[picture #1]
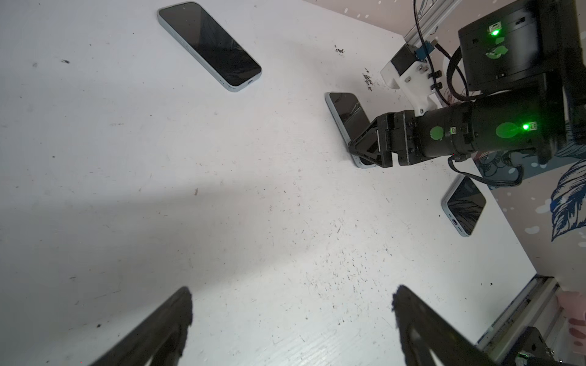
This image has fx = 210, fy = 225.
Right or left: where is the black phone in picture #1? left
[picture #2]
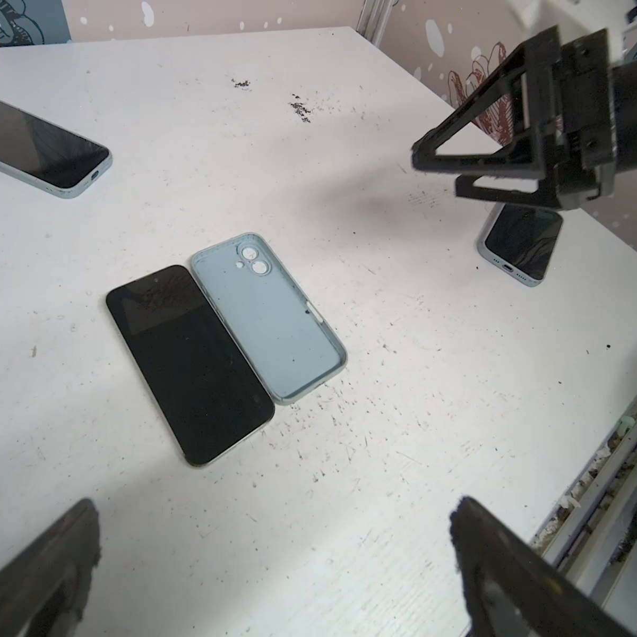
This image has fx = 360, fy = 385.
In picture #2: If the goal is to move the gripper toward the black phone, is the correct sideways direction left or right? left
